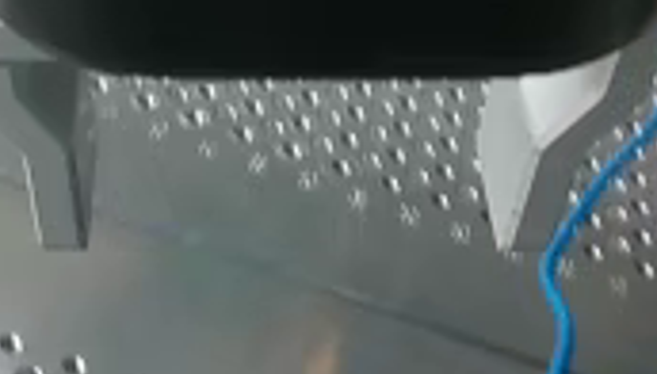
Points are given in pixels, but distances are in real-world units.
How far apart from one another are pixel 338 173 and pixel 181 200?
69 mm

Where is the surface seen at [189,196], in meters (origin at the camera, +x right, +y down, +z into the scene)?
(-0.049, 0.003, 0.409)

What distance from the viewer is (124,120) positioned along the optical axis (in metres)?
0.431

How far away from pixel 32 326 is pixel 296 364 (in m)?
0.082

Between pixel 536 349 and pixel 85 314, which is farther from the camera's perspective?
pixel 536 349

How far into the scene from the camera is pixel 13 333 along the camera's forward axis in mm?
336

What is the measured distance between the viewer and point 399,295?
40.1cm

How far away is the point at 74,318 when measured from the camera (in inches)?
13.70

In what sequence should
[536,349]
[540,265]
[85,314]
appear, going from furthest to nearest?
1. [540,265]
2. [536,349]
3. [85,314]

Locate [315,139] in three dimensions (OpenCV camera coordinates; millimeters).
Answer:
(-5, -19, 458)

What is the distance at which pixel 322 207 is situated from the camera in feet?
1.398

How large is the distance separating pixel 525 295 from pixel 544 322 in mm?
13

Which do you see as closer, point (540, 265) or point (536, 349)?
point (536, 349)

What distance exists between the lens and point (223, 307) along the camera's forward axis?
0.371 m

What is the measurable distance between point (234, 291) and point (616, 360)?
0.134 m

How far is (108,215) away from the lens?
0.389 m

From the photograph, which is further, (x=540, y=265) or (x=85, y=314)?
(x=540, y=265)

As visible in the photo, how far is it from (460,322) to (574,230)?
8.3cm

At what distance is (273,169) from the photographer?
0.435 metres

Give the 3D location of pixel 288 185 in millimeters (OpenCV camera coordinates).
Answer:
(-15, -1, 431)

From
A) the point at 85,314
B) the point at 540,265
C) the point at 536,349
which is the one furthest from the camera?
the point at 540,265

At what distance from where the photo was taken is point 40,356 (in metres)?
0.333
